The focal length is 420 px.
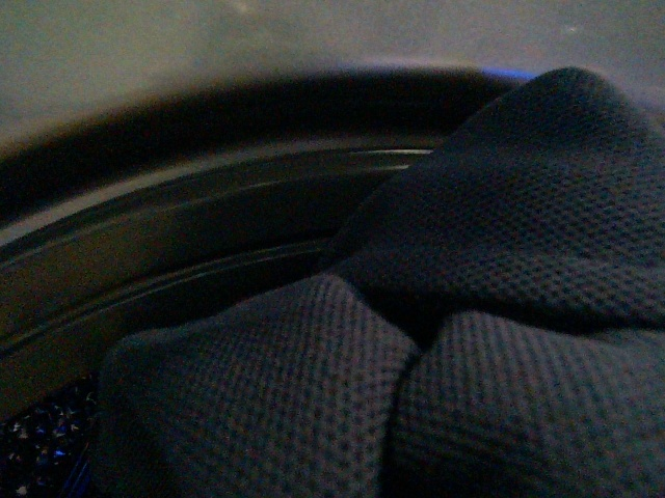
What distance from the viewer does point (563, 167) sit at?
0.062 metres

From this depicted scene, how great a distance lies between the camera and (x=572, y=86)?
7.0 cm

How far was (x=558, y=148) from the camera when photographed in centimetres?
6.6

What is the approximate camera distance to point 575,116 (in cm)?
6.7

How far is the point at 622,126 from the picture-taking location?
0.211 feet

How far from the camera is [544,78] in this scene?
7.4 cm

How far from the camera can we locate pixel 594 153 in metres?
0.063

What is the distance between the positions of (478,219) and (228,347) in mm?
42

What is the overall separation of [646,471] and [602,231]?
30mm

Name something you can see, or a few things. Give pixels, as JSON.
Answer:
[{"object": "dark gasket", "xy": [207, 206]}, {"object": "clothes", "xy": [416, 354]}]

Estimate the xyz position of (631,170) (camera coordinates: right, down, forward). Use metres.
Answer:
(0.044, -0.012, 0.060)

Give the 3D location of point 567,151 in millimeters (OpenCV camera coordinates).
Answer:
(37, -16, 64)

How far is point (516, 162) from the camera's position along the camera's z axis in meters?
0.065
